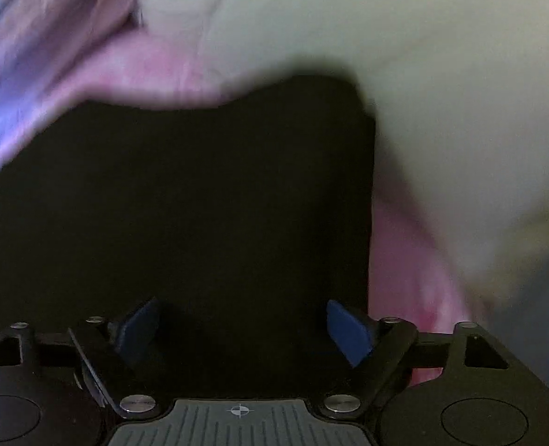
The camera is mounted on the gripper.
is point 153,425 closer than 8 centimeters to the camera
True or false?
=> True
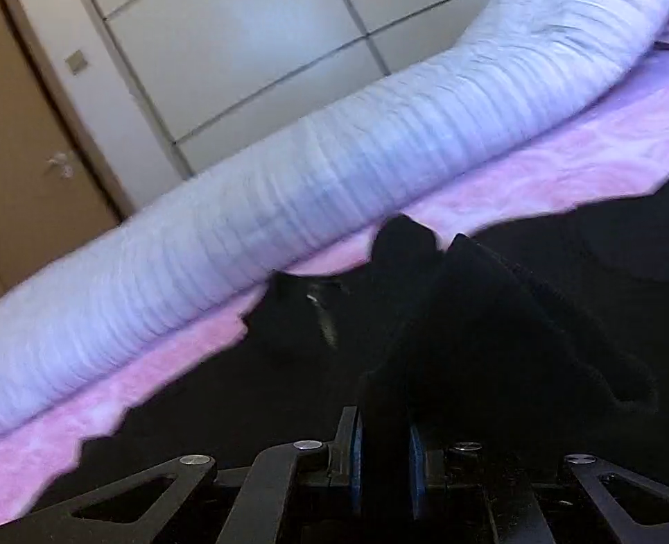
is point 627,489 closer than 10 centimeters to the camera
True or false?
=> True
